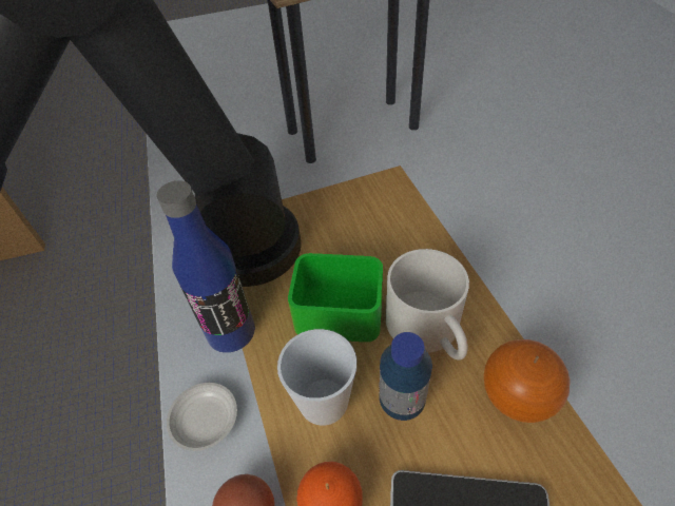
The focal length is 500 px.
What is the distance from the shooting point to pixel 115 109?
7.603ft

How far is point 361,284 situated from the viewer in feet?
2.082

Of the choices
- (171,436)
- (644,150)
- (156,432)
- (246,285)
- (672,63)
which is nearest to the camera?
(171,436)

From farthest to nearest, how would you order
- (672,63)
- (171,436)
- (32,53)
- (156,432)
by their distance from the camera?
1. (156,432)
2. (672,63)
3. (171,436)
4. (32,53)

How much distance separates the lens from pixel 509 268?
654 mm

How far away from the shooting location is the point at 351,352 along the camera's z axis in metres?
0.488

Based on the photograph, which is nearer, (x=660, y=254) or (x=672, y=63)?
(x=660, y=254)

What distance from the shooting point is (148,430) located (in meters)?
1.313

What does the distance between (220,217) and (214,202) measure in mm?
24

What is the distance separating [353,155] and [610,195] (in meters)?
0.390

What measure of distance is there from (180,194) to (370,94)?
0.592 meters

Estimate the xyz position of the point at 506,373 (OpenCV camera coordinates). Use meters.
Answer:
(0.165, 0.117, 0.485)

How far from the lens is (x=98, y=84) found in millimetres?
2466

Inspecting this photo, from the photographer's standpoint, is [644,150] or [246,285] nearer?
[246,285]

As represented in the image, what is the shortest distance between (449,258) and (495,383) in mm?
145

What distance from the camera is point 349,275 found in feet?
2.047

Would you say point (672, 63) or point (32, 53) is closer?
point (32, 53)

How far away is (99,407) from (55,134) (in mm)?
1406

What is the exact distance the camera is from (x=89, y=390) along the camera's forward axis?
1.397 meters

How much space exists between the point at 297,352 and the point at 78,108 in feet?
7.569

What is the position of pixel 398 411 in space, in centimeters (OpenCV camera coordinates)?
(6.3, 16.4, 51.5)

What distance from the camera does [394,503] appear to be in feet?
1.544

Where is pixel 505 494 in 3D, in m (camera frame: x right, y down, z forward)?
(0.158, 0.228, 0.470)
